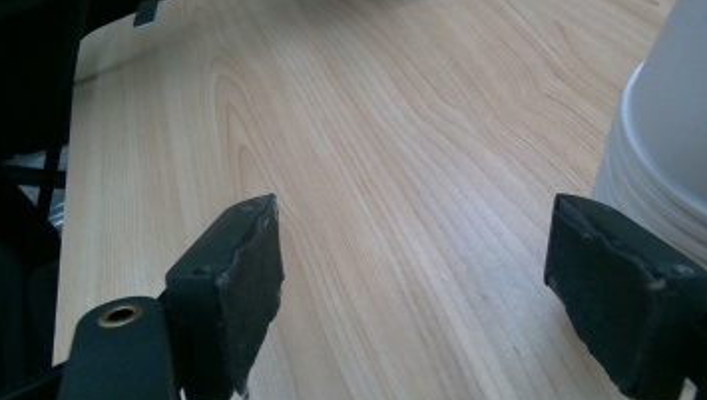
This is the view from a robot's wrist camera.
- the spot at (241, 74) distance to camera: 13.3 in
- the spot at (626, 323) depth from viewpoint: 2.8 in
- the spot at (488, 64) distance from lens: 10.8 in
- the spot at (329, 387) camera distance: 7.2 in
- the spot at (488, 64) ↔ the spot at (638, 359) distance: 9.4 in
- nearest pick (the spot at (482, 104), the spot at (297, 78)): the spot at (482, 104)
